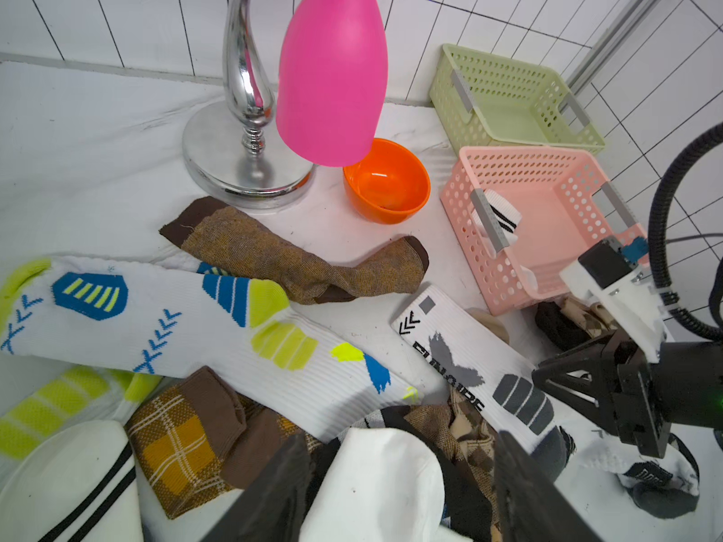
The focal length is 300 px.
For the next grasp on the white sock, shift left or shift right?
Left, no doubt.

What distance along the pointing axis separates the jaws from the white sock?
14.1 cm forward.

